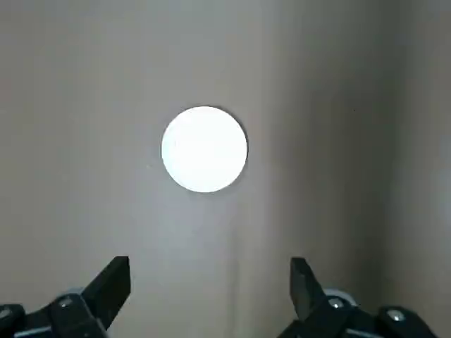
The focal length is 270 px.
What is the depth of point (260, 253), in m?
0.623
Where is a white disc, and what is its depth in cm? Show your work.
Pixel: (204, 144)
Endpoints: (161, 149), (246, 149)
Size in the image = 246 − 161 = 85 px
Physical size ≈ 18.8 cm
Distance from the camera = focal length × physical size / size in the image = 270 × 18.8 / 85 = 59.7 cm
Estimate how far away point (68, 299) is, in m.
0.098
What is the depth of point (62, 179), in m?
0.625
